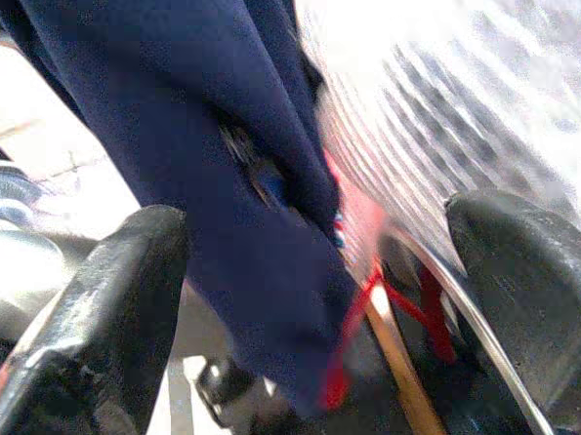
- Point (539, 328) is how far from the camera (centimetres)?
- 7.1 centimetres
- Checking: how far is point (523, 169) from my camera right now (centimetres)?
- 10.4 centimetres
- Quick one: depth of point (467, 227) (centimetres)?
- 9.0 centimetres
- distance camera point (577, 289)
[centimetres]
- 6.3 centimetres
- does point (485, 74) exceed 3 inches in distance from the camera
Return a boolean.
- True
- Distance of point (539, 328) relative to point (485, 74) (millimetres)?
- 65 millimetres
